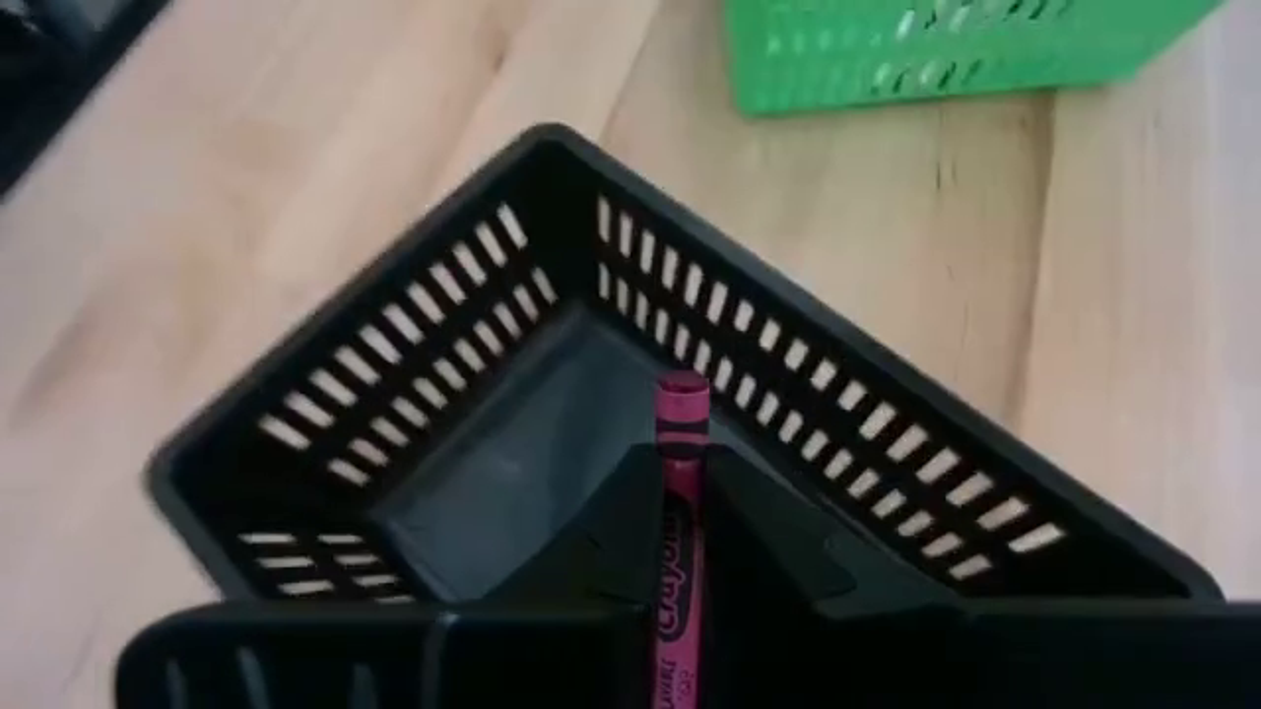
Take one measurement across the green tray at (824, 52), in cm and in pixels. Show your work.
Actual size: about 13.2 cm
Edges: (731, 57), (1151, 57)
Size in the image = 1151 - 731 = 420 px
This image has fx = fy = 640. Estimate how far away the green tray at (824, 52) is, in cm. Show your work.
Depth = focal length * actual size / size in the image = 640 * 13.2 / 420 = 20.1 cm
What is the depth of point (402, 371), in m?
0.15
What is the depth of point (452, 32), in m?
0.24
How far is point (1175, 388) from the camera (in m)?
0.17
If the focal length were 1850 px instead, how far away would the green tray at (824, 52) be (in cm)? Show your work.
Depth = focal length * actual size / size in the image = 1850 * 13.2 / 420 = 58.1 cm
